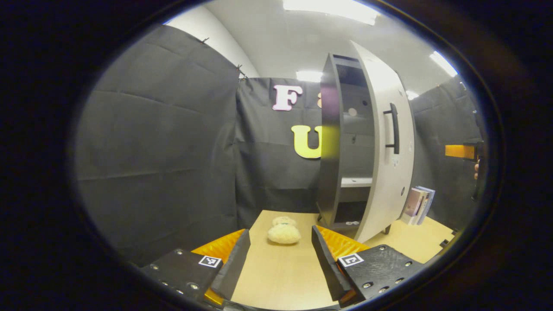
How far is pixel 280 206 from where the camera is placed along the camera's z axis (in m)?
1.083

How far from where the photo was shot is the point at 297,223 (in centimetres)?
68.3

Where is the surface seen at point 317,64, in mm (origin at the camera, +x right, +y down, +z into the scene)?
(928, -2309, 2279)

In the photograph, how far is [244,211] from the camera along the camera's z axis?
1.119m

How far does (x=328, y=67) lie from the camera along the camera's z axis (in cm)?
51.3

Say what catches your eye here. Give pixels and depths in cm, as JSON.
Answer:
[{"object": "cream plush toy", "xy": [284, 230], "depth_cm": 50.4}]

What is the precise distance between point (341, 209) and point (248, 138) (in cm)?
94.7

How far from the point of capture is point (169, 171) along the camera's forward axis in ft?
1.809

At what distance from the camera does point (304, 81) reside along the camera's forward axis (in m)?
1.315

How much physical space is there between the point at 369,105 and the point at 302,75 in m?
2.762

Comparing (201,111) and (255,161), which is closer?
(201,111)

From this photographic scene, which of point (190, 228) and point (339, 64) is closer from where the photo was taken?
point (339, 64)

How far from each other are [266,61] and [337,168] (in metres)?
3.186

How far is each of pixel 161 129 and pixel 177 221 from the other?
558 mm

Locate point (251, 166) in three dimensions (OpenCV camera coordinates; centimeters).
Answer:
(-19.9, 9.5, 111.1)

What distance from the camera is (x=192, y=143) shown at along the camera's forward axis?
71.8cm

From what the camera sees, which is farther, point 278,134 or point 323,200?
point 278,134

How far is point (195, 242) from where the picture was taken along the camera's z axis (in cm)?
60.4
